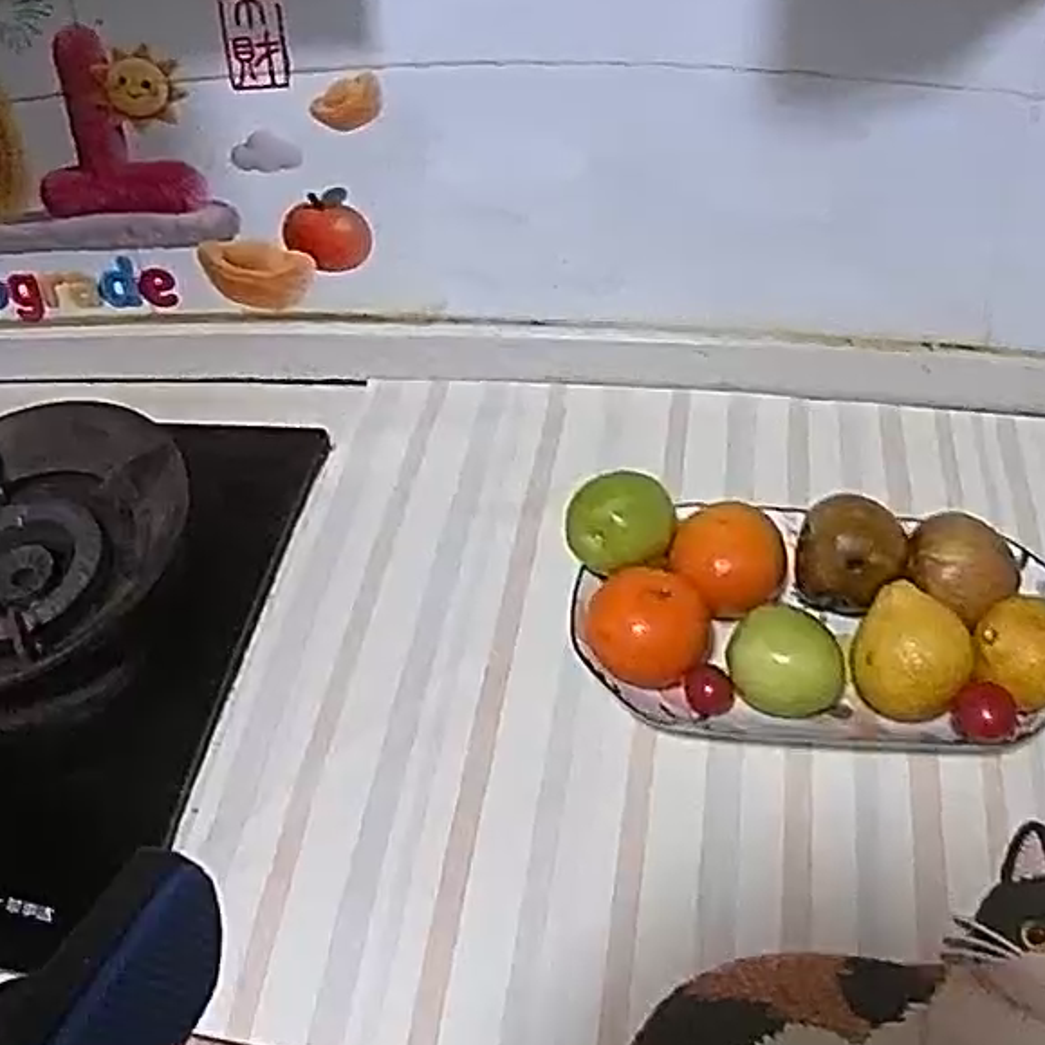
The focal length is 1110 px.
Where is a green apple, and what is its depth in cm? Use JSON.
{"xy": [621, 520], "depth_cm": 57.0}
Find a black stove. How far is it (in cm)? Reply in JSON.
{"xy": [49, 592], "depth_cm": 58.7}
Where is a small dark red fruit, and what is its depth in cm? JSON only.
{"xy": [982, 715], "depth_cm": 51.6}
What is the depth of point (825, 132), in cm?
62.6
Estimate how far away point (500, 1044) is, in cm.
44.3
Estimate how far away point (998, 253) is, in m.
0.676
